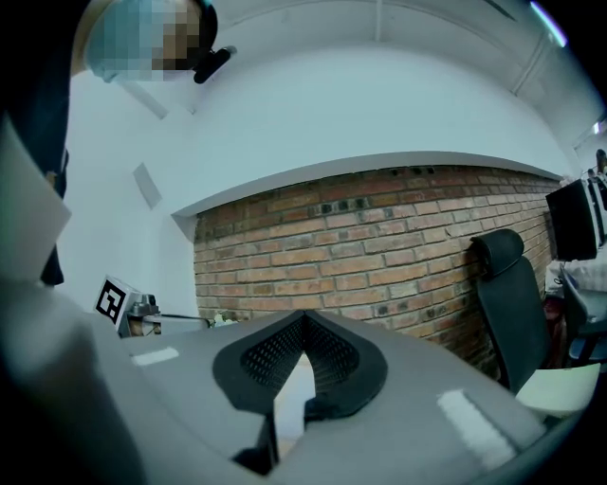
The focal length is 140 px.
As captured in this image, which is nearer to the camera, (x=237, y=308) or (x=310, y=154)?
(x=310, y=154)

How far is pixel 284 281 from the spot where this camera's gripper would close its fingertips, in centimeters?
46.5

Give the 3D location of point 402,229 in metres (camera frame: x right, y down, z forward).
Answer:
(0.369, -0.043, 0.488)

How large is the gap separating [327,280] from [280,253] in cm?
21.6

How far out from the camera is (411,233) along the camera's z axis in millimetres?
480

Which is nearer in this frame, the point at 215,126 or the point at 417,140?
the point at 417,140

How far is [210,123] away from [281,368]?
1.124 meters

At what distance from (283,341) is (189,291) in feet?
2.707

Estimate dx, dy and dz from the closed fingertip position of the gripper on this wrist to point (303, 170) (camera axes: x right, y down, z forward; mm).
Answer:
(0, -299, 368)

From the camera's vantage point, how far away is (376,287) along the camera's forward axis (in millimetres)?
476

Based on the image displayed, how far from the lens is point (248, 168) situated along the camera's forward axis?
49.1 cm

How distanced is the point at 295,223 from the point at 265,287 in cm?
29.4

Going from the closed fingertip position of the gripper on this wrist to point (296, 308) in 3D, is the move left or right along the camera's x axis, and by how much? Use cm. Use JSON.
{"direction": "left", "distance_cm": 3.0}

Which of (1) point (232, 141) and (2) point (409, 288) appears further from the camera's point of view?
(1) point (232, 141)

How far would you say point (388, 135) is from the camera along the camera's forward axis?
405mm

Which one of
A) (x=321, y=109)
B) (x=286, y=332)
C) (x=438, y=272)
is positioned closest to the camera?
(x=286, y=332)

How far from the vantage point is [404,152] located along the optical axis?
393 mm

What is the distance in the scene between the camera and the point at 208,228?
0.679 m

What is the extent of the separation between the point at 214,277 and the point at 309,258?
47.9cm

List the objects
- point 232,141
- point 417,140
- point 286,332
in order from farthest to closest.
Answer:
point 232,141 → point 417,140 → point 286,332

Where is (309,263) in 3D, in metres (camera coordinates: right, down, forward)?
(0.014, 0.088, 0.543)

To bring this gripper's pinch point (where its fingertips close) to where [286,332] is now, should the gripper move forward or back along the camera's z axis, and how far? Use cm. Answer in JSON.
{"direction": "back", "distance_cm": 3.2}

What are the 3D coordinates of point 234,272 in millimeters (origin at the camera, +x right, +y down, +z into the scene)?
(-323, 143, 603)

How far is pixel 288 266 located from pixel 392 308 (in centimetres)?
42.2

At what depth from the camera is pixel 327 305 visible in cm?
49.9

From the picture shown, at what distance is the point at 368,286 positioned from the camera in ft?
1.583

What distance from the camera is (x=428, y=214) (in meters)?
0.475
